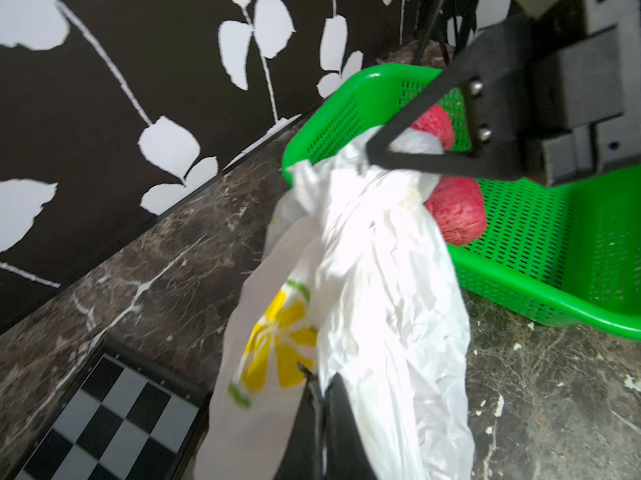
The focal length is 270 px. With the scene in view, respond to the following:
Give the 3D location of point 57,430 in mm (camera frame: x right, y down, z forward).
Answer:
(-246, 167, 254)

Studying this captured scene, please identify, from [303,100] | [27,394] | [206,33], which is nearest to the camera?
[27,394]

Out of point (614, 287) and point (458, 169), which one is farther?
point (614, 287)

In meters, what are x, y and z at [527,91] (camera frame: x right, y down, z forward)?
(0.093, -0.063, 0.120)

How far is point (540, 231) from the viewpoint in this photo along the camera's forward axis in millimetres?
327

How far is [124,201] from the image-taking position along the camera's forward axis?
0.403 meters

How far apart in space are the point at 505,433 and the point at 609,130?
246 millimetres

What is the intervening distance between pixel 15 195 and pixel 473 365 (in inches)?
21.14

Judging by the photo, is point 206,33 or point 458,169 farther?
point 206,33

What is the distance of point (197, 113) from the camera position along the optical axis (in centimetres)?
41.2

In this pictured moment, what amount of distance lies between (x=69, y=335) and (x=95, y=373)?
0.101 m

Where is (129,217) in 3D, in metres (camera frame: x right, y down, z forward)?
(-0.300, -0.034, 0.420)

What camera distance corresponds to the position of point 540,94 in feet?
0.371

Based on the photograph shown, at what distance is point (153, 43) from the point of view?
32.8 centimetres

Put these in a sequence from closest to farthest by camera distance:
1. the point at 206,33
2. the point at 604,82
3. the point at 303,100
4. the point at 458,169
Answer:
the point at 604,82 → the point at 458,169 → the point at 206,33 → the point at 303,100

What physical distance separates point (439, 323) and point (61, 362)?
41.9cm

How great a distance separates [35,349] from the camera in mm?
329

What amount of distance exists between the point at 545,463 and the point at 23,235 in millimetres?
597

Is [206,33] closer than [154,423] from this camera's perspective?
No

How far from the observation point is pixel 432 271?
12.8cm

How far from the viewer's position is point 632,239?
0.848ft

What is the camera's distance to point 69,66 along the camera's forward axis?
0.946 ft

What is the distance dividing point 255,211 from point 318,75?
313 mm
